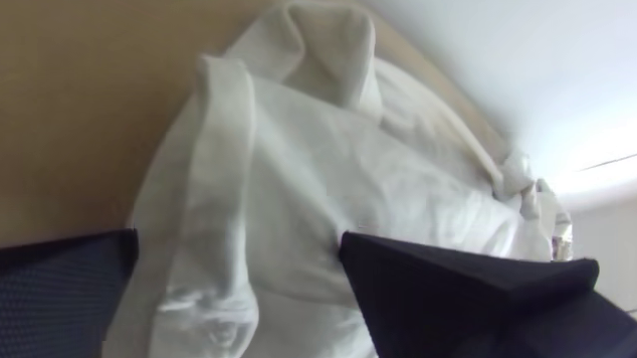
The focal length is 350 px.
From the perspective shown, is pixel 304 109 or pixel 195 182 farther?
pixel 304 109

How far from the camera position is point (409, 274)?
7.8 centimetres

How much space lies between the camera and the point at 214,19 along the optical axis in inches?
6.12

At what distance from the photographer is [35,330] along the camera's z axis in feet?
0.146

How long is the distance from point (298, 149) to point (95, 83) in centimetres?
8.3

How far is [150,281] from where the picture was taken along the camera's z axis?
8.7 centimetres

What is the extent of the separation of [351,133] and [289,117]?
28 mm

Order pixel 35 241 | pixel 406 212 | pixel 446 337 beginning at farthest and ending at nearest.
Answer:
pixel 406 212
pixel 35 241
pixel 446 337

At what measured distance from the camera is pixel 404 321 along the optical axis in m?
0.079

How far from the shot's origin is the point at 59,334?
53mm

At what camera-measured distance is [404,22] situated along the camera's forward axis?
43.9 cm

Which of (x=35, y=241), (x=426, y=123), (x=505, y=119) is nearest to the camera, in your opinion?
(x=35, y=241)

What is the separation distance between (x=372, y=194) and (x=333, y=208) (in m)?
0.024

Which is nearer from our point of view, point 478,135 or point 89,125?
point 89,125

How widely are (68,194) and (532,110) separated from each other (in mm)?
803

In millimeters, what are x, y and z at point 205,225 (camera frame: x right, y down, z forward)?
(-30, 13, 89)

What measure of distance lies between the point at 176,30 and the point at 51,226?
0.102 metres

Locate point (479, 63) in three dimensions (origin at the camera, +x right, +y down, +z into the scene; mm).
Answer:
(280, -181, 516)

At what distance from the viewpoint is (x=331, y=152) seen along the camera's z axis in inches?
5.04

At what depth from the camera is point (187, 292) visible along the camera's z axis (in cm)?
8.9

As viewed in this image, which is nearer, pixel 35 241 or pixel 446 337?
pixel 446 337

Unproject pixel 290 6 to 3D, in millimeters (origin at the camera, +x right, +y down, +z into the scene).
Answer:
(-10, -82, 152)

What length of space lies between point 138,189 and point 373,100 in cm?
11.6
